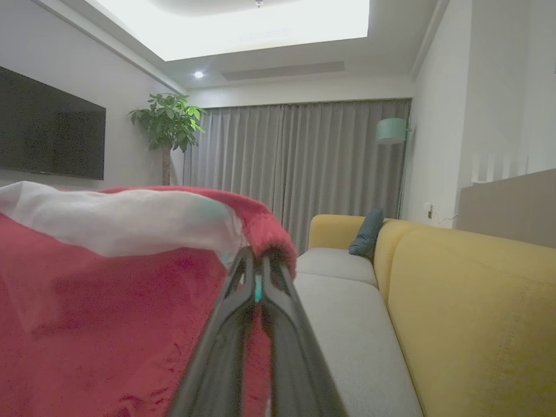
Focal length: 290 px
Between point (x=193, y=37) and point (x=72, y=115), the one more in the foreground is point (x=72, y=115).
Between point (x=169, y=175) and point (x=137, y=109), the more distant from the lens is point (x=169, y=175).
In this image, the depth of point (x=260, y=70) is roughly 3.73m.
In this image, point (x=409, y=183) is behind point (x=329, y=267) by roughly 1.35m.
